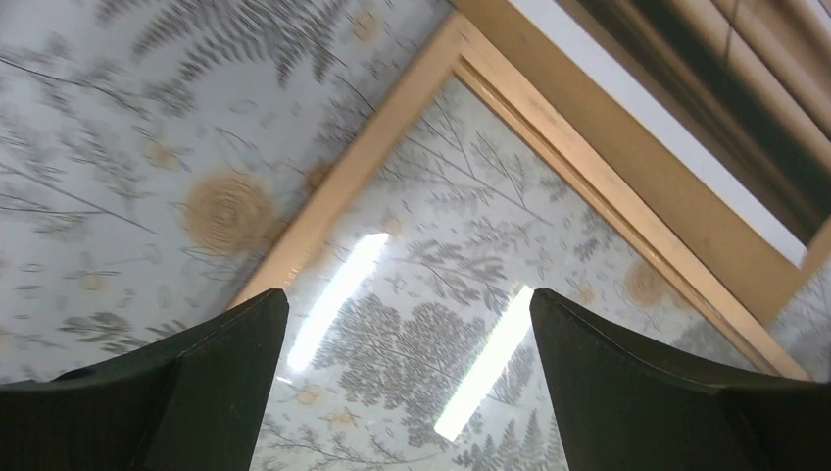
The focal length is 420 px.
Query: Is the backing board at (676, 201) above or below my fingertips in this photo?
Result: Above.
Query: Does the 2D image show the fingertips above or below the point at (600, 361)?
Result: Above.
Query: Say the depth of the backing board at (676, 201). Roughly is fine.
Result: About 280mm.
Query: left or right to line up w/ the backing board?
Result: Right.
